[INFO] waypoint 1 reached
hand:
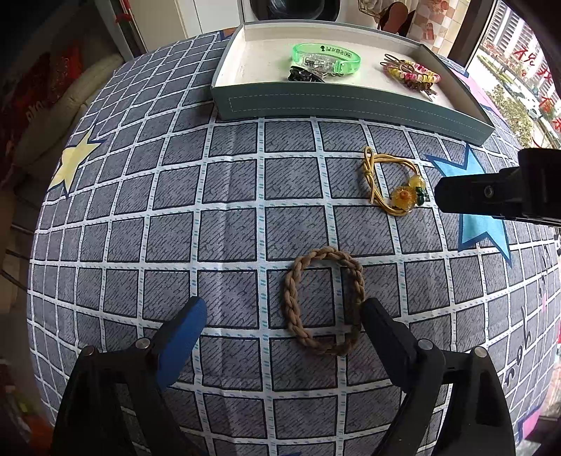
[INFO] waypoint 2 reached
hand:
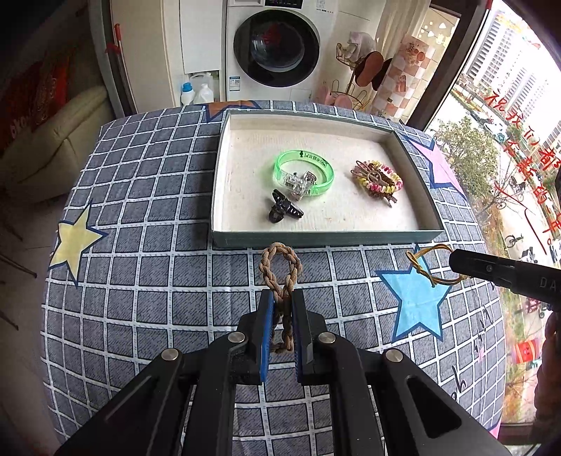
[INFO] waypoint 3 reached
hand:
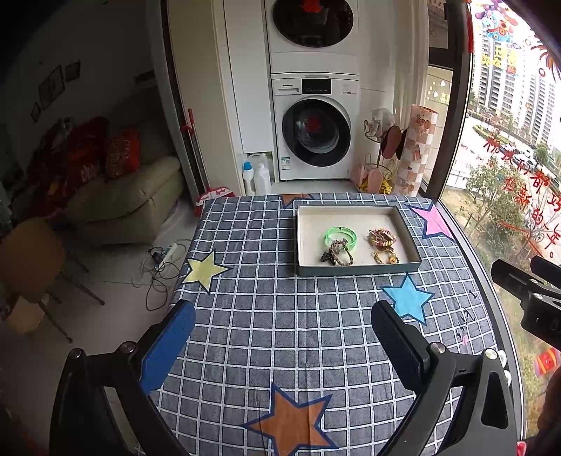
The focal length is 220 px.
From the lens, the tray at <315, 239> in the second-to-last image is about 0.219 meters away.
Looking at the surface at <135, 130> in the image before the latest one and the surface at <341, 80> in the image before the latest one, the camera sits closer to the surface at <135, 130> in the image before the latest one.
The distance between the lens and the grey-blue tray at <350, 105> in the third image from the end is 0.144 meters.
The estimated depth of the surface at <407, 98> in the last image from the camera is 1.041 meters.
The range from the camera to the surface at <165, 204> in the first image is 0.139 meters.
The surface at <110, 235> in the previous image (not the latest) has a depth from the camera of 0.210 meters.
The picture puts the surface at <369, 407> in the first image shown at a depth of 0.096 meters.
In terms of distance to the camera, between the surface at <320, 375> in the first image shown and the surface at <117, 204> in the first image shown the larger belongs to the surface at <117, 204> in the first image shown.
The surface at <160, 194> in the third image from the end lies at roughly 0.141 meters from the camera.
